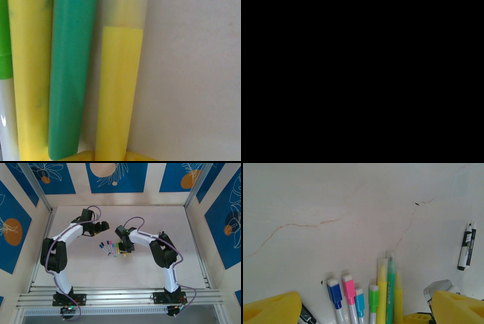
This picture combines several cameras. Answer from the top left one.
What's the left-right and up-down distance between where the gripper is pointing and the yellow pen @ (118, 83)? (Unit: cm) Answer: Move 0.3 cm right and 4.9 cm up.
